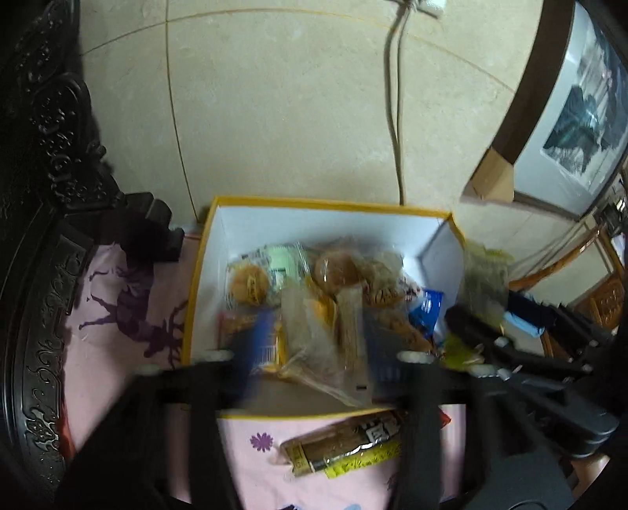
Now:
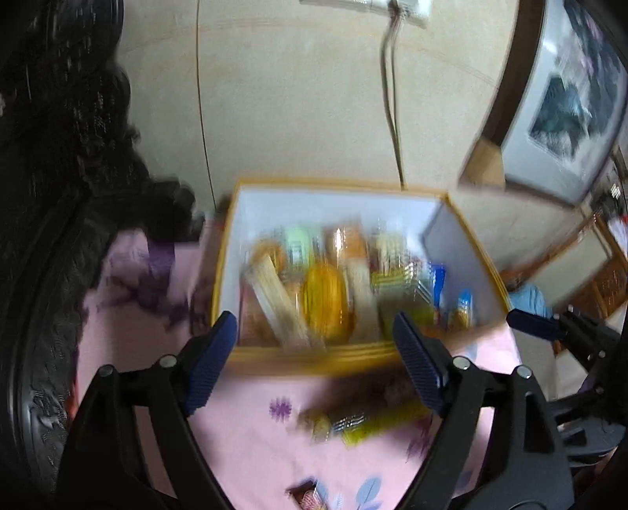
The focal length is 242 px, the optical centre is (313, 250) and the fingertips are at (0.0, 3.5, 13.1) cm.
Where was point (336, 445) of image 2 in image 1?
[316, 479]
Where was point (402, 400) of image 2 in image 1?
[384, 438]
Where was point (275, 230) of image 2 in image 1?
[258, 249]
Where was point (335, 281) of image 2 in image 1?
[321, 312]
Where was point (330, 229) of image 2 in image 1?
[318, 250]
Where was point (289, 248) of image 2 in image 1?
[271, 271]
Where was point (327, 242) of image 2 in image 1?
[314, 265]
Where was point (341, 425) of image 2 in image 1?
[321, 461]
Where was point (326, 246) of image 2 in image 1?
[313, 269]
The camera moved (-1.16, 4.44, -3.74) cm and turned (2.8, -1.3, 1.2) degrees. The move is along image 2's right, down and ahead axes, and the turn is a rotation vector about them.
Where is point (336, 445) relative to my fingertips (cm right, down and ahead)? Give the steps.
In image 1: (316, 479)
Lens distortion: too large to triangulate
Depth by eye ≈ 21.1 cm
Right of the camera ≈ 2.7 cm
Down from the camera ≈ 22.7 cm
Offset = (right, down, depth) - fingertips = (2.7, 22.7, 21.1) - (0.0, 3.5, 13.1) = (2.7, 19.2, 8.0) cm
Would the fingertips close on that exact spot? no
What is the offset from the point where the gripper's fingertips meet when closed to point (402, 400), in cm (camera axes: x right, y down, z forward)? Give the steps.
In image 1: (384, 438)
Lens distortion: too large to triangulate
Depth by eye ≈ 22.1 cm
Right of the camera ≈ 10.1 cm
Down from the camera ≈ 17.1 cm
Offset = (right, down, depth) - fingertips = (10.1, 17.1, 22.1) - (0.0, 3.5, 13.1) = (10.1, 13.6, 9.0) cm
Would the fingertips close on that exact spot? no
